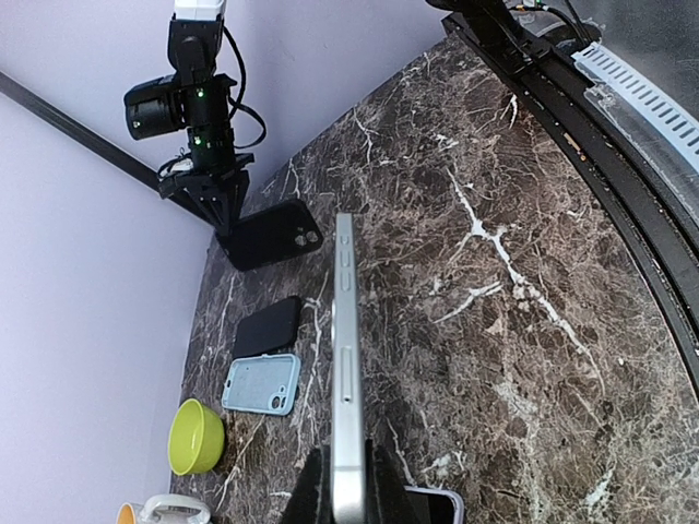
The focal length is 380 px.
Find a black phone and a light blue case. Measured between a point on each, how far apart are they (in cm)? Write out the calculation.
Black phone: at (280, 234), depth ≈ 48.0 cm
Light blue case: at (260, 382), depth ≈ 46.4 cm
Difference across the image ≈ 19.5 cm
Depth difference = 48.0 − 46.4 = 1.6 cm
Total distance = √(difference across the image² + depth difference²) = √(19.5² + 1.6²) = 19.6 cm
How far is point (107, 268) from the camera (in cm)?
67.0
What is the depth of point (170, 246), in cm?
82.3
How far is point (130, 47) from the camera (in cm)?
59.7
